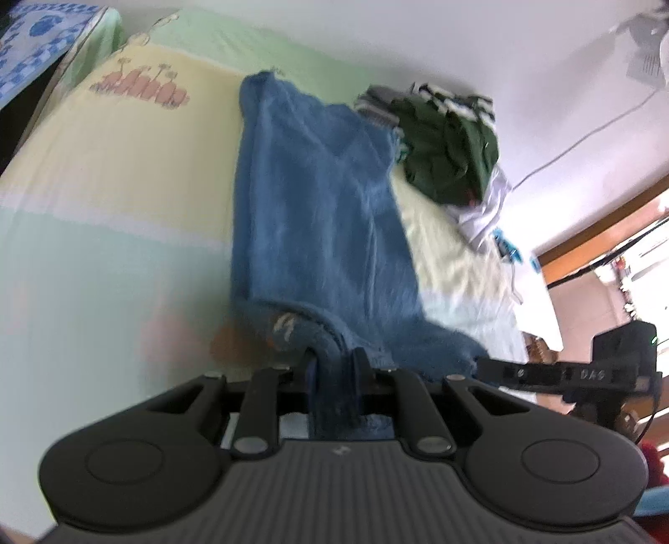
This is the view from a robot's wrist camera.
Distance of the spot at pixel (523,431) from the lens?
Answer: 5.8 centimeters
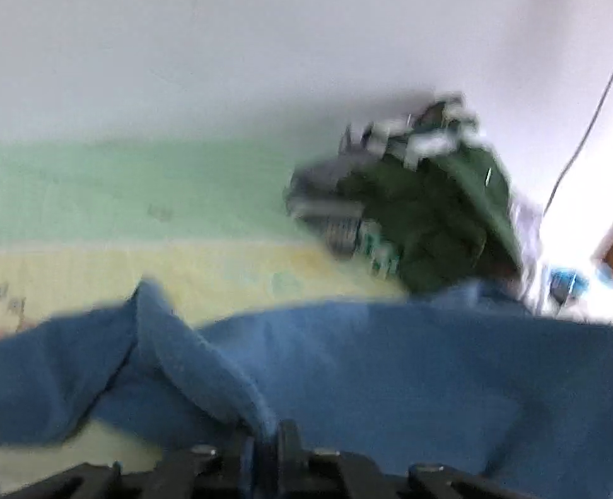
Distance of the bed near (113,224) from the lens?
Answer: 44.8 centimeters
